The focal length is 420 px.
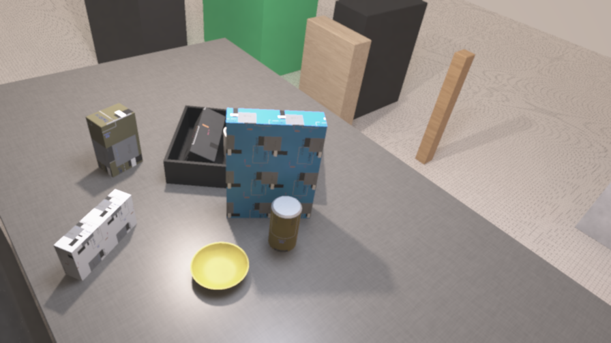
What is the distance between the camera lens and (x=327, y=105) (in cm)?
234.4

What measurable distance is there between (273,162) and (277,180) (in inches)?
2.09

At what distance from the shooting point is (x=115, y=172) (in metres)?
1.064

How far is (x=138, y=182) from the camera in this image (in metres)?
1.064

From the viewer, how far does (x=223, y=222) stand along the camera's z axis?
0.998 m

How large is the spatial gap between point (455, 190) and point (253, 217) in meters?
1.570

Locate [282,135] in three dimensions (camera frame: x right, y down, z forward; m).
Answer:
(-0.047, -0.076, 0.863)

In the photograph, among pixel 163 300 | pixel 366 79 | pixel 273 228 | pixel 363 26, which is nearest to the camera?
pixel 163 300

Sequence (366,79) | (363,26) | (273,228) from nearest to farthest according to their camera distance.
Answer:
(273,228)
(363,26)
(366,79)

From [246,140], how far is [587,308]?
0.844 m

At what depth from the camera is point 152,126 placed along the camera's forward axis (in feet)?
4.102

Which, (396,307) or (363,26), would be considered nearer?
(396,307)

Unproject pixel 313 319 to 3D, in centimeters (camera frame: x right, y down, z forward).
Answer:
(1.6, 29.6, 83.3)

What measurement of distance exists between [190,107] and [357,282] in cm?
69.3

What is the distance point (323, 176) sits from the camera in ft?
3.837

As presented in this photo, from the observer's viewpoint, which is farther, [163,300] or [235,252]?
[235,252]

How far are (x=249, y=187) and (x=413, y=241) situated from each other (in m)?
0.423

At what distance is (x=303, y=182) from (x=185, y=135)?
1.506ft

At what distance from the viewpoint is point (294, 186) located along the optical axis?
37.94 inches

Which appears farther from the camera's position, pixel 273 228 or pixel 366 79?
pixel 366 79

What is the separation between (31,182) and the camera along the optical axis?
1021 mm

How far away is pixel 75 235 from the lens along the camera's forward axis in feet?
2.643

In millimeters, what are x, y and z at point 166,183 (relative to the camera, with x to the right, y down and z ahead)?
(-359, 31, 1073)
